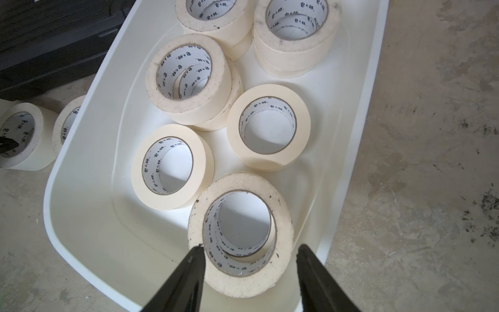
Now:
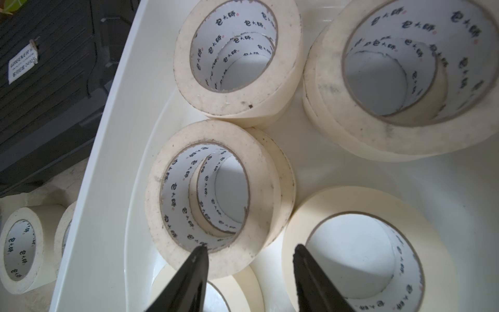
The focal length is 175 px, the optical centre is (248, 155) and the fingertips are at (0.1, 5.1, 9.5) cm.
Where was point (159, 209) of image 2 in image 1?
[155, 80]
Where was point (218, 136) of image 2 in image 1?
[198, 41]
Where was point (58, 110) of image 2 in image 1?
[82, 23]
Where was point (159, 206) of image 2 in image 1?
[156, 78]
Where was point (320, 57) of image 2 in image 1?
[257, 8]
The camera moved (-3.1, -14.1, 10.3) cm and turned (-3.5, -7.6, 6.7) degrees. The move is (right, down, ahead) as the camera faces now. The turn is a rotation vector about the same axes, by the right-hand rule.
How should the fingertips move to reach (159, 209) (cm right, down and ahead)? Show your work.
Match in image 1: (155, 80)
Lens distortion: small, but non-square pixels can throw off triangulation
Depth: about 14.8 cm
Right of the camera: about -7.5 cm
Down from the camera: about 4.2 cm
Offset = (right, down, depth) - fingertips = (-7.5, 4.2, 14.8) - (0.1, 5.1, 9.5) = (-7.6, -0.9, 5.3) cm
Between the fingers? no
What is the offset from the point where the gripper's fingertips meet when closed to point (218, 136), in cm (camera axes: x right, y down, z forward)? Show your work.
Match in image 1: (198, 41)
Lens distortion: small, but non-square pixels can throw off triangulation
Depth: about 14.0 cm
Right of the camera = (x - centre x) * depth / focal length = (218 - 248) * 14.0 / 175 = -2.4 cm
Down from the camera = (y - centre y) * depth / focal length = (136 - 155) * 14.0 / 175 = -1.5 cm
Offset = (right, down, depth) - fingertips = (-2.4, -1.5, 14.0) - (0.1, 5.1, 9.5) = (-2.5, -6.6, 4.5) cm
Between the fingers? no
